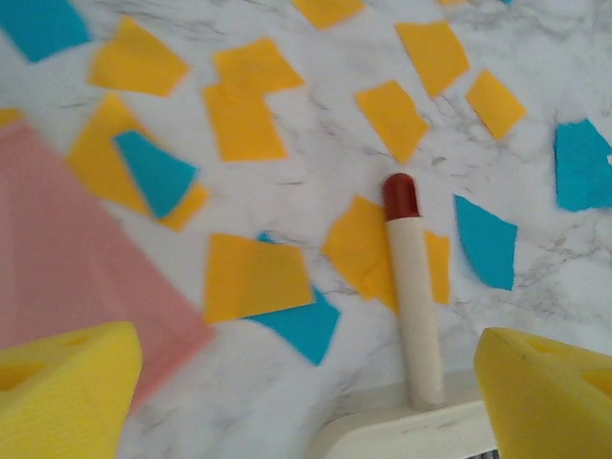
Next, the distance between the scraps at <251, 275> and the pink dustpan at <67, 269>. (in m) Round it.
0.09 meters

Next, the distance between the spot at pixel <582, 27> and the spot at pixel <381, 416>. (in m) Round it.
0.44 meters

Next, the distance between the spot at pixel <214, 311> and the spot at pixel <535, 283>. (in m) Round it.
0.25 meters

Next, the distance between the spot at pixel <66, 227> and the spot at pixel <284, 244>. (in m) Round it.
0.12 meters

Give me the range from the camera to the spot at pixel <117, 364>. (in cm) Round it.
9 centimeters

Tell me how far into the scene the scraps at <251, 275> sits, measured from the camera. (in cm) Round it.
22 centimeters

